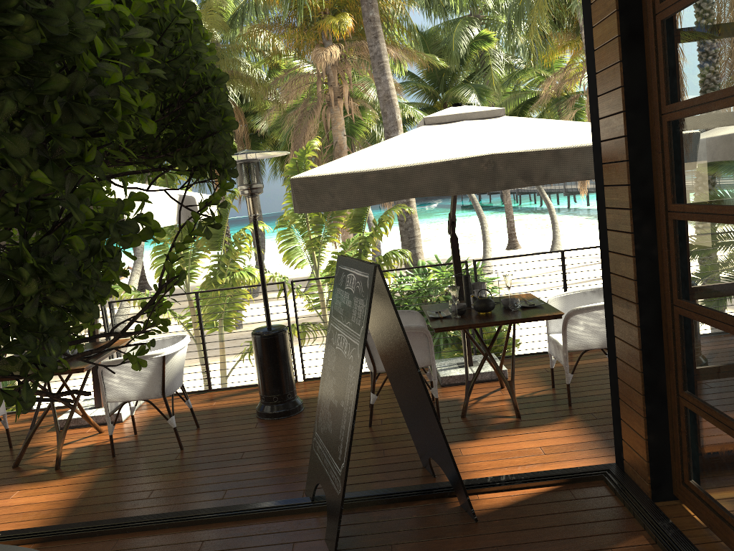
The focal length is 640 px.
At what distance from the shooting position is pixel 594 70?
3.34 meters

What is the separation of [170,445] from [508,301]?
2791 mm

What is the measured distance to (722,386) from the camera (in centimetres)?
271

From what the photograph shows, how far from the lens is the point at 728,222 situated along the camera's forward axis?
2507 millimetres

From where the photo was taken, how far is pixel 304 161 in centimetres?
1222

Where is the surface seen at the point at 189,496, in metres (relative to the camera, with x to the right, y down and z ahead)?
(-1.10, 1.45, 3.95)

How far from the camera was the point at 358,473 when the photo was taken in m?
4.00

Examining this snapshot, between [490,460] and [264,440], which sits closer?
[490,460]

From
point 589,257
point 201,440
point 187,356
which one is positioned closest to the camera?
point 201,440

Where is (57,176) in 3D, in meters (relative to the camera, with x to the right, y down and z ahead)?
(-0.27, -0.07, 0.55)

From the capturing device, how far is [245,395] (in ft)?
19.4

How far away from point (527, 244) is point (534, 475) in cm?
3633

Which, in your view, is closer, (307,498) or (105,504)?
(307,498)

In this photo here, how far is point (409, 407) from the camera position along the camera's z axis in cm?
365

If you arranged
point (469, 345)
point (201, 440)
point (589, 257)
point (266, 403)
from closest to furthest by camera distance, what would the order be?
point (201, 440) < point (266, 403) < point (469, 345) < point (589, 257)

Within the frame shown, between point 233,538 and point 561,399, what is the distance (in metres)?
2.71

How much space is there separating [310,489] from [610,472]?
1717 millimetres

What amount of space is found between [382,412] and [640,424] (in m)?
2.22

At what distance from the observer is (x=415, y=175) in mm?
3683

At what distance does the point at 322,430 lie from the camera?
3.58m

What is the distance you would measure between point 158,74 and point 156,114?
448 mm

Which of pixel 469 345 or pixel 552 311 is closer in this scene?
pixel 552 311

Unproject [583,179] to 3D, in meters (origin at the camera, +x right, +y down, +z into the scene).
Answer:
(1.26, -0.49, 3.69)
